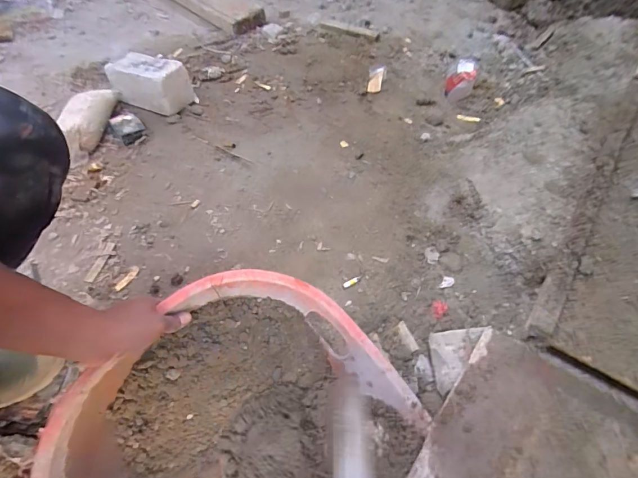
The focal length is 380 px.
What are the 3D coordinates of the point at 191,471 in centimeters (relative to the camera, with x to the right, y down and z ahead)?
(-17.7, 32.4, 53.0)

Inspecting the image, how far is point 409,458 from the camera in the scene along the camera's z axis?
519 mm

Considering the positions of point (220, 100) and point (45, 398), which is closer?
point (45, 398)

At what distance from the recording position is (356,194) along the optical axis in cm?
86.1

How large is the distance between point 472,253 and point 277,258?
38.2cm

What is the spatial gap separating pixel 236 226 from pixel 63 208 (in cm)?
37.8

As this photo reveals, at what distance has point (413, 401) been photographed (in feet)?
1.80

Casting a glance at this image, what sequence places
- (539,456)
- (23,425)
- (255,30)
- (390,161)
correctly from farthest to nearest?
(255,30)
(390,161)
(23,425)
(539,456)

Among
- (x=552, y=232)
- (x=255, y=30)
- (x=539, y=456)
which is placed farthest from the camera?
(x=255, y=30)

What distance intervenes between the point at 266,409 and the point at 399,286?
0.33 meters

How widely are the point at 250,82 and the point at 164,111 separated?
267 mm

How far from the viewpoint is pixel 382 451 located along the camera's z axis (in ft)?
1.74

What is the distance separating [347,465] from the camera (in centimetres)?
43.1

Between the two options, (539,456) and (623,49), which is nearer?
(539,456)

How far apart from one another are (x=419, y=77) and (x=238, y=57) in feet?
1.88

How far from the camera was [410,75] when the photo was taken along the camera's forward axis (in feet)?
3.88

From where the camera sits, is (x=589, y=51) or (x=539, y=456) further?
(x=589, y=51)

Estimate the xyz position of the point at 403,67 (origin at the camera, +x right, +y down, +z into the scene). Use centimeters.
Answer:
(26.4, -53.8, 119.5)

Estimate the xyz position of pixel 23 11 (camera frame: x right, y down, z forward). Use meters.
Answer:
(-1.021, -0.788, 1.318)

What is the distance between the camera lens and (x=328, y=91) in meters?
1.11

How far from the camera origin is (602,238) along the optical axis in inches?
24.96

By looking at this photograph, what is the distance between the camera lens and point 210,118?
39.91 inches

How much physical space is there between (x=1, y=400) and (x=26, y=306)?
1.041 feet
